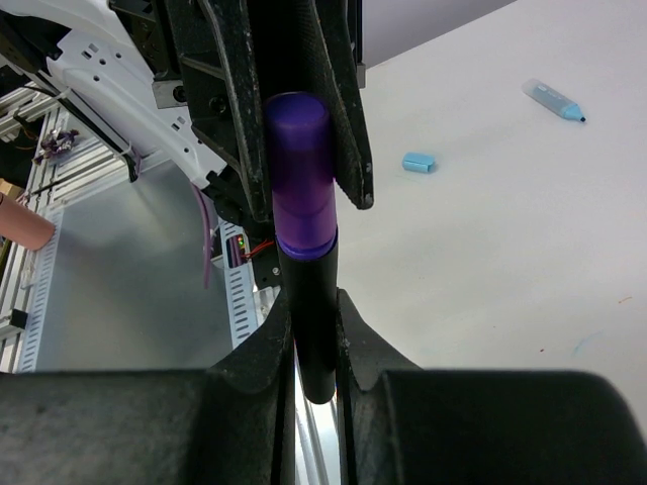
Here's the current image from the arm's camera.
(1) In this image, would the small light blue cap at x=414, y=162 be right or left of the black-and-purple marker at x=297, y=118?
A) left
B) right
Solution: B)
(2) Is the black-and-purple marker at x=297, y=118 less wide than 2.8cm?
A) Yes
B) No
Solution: A)
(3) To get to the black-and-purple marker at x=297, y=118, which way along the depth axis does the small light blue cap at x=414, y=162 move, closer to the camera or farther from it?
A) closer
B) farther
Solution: A)
